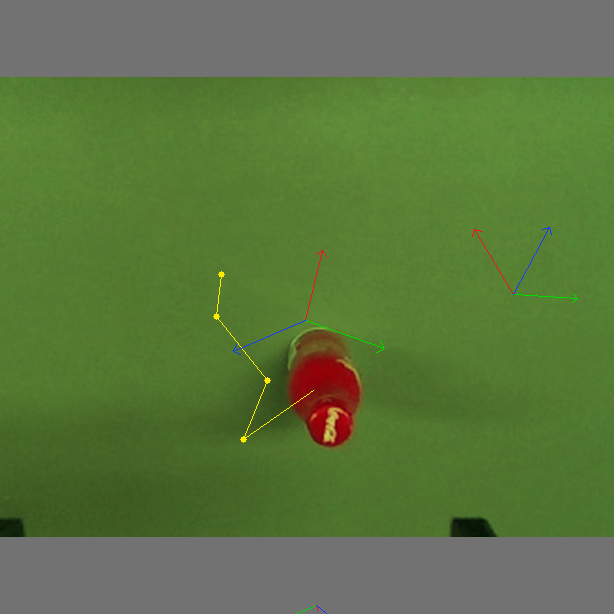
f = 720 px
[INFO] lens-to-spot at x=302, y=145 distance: 59 centimetres
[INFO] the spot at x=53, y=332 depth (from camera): 61 centimetres
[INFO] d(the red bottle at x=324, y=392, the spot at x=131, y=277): 23 centimetres
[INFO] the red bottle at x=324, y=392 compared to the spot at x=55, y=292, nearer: The red bottle at x=324, y=392
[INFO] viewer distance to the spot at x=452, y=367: 63 centimetres
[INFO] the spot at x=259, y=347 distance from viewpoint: 62 centimetres
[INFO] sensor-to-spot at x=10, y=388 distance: 62 centimetres
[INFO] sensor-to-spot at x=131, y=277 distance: 61 centimetres
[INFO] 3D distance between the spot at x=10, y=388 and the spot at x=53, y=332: 6 centimetres
